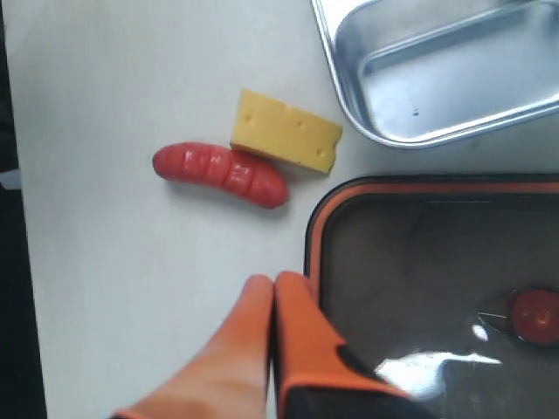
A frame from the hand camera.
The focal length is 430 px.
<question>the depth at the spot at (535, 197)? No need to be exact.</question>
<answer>It's 25 centimetres away.</answer>
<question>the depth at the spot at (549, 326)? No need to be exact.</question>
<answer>It's 23 centimetres away.</answer>
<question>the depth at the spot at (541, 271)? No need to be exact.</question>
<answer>It's 24 centimetres away.</answer>
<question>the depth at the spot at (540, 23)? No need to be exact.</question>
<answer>It's 25 centimetres away.</answer>
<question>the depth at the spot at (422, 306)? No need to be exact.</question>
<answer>It's 26 centimetres away.</answer>
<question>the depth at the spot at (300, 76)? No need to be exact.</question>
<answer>It's 30 centimetres away.</answer>
